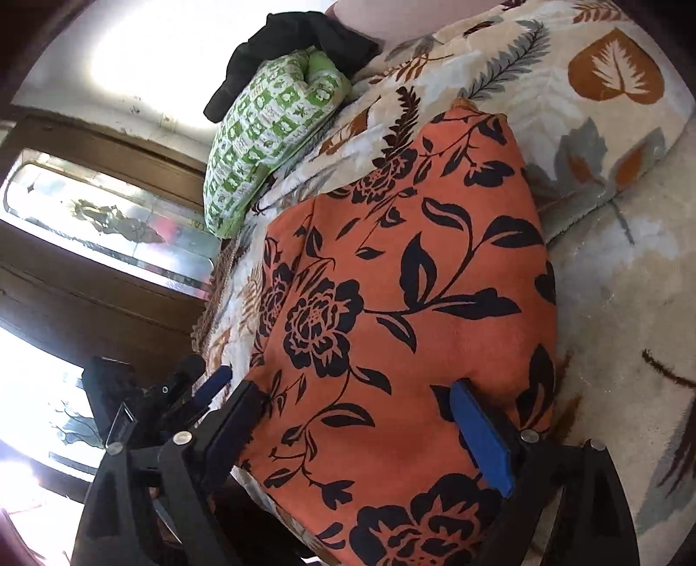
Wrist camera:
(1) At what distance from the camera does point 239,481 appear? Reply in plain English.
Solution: Along the camera's viewing axis, point 239,481 is 314 mm out.
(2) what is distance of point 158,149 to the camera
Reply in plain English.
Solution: Point 158,149 lies at roughly 819 mm from the camera.
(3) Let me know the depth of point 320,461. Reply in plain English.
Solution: Measured from the camera, point 320,461 is 132 mm away.
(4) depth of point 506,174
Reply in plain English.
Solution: The scene depth at point 506,174 is 109 mm.
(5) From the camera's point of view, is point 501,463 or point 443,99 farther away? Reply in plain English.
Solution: Given point 443,99 and point 501,463, the farther one from the lens is point 443,99.
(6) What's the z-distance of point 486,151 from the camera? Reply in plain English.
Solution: Point 486,151 appears at a camera distance of 117 mm.
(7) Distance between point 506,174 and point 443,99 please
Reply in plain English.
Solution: Point 506,174 and point 443,99 are 208 mm apart.
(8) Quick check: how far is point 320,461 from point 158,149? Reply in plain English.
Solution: Measured point to point, point 320,461 and point 158,149 are 1369 mm apart.
